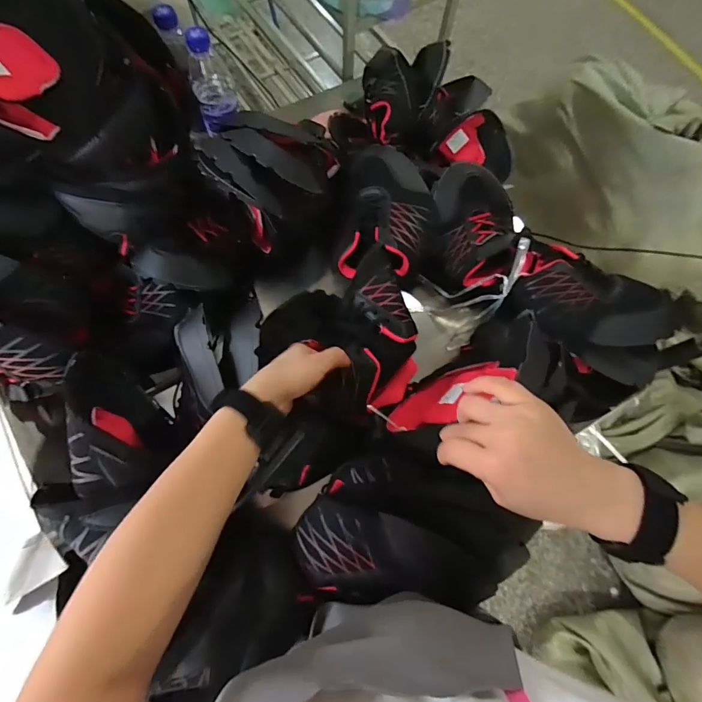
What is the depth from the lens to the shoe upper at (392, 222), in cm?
61.5
